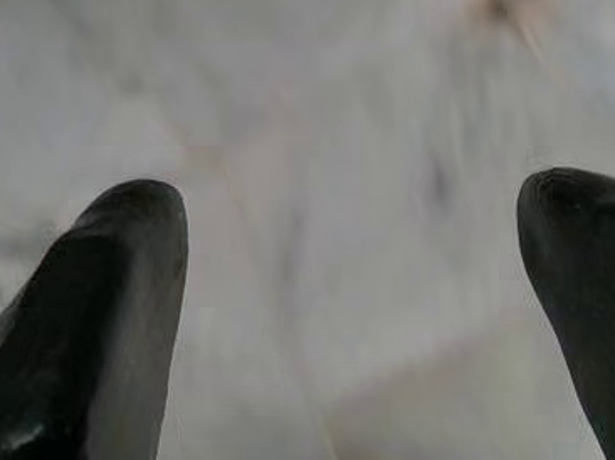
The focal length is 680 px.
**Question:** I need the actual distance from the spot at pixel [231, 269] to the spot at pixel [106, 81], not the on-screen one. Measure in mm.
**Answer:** Approx. 341 mm.

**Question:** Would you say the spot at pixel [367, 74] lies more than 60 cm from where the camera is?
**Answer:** Yes.

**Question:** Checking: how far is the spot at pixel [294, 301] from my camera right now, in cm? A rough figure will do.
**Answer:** Approx. 76 cm.

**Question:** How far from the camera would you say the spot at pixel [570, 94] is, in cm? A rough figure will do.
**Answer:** Approx. 76 cm.

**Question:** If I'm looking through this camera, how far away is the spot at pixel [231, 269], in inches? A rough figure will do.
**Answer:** Approx. 31 in.

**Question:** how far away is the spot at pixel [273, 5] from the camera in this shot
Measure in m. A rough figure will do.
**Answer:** Approx. 0.87 m.

